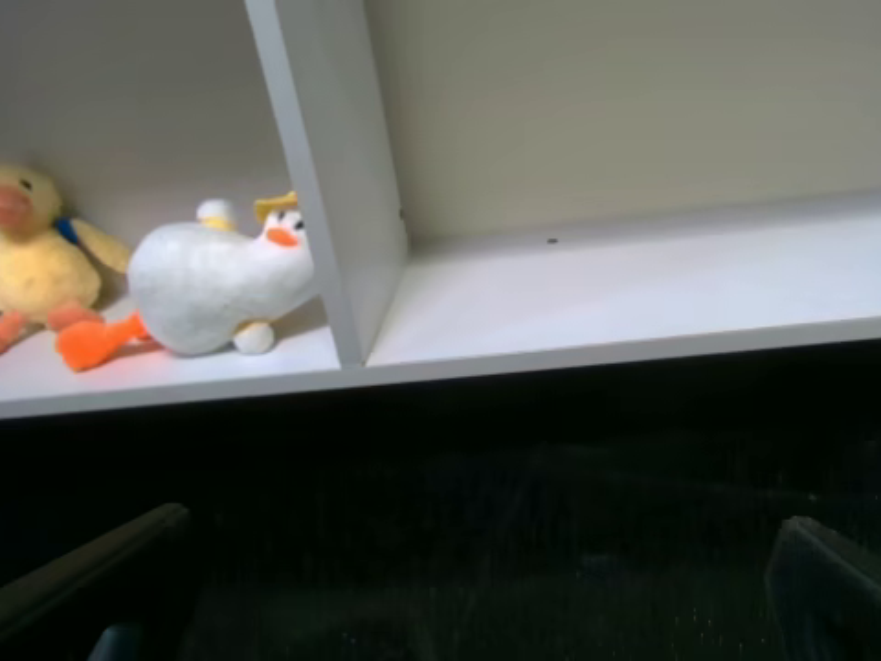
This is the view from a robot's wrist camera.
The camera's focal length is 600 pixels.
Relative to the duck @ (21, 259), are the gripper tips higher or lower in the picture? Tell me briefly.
In the picture, the gripper tips appear lower than the duck @ (21, 259).
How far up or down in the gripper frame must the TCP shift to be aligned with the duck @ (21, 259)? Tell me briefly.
It's 6.8 cm down in the gripper's frame.
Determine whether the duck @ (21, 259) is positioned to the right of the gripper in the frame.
no
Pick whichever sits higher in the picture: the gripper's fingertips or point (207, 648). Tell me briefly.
The gripper's fingertips are higher in the picture.
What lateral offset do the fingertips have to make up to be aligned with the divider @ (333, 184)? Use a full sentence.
The lateral move that lines the hand up with the divider @ (333, 184) is 8.3 cm to the left.
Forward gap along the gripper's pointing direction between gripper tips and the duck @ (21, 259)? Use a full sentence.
Depth-wise, along the approach, the duck @ (21, 259) lies in front of the fingers by 29.1 cm.
